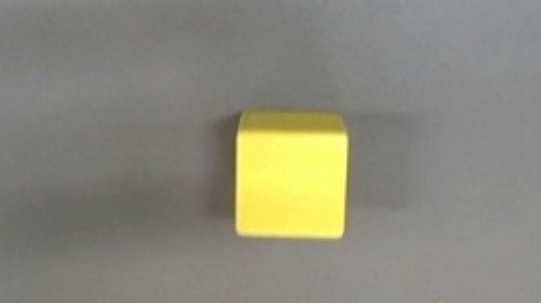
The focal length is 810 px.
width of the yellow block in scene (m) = 0.049
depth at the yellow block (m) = 0.365
